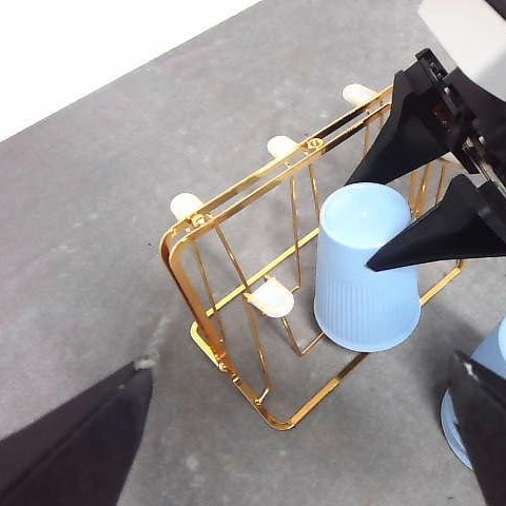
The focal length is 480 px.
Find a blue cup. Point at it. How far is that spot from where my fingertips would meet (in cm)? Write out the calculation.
Where the fingertips would meet: pixel (305, 368), depth ~ 12.3 cm
Blue cup: pixel (364, 284), depth ~ 29.8 cm
Ahead = object depth - fingertip depth = 29.8 - 12.3 = 17.5 cm
Right of the fingertips ~ 3.8 cm
Down from the fingertips ~ -1.1 cm
Total distance = sqrt(ahead**2 + right**2 + down**2) = sqrt(17.5**2 + 3.8**2 + (-1.1)**2) = 17.9 cm
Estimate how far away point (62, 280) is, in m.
0.47
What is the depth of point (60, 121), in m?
0.62
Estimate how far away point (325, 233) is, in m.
0.30
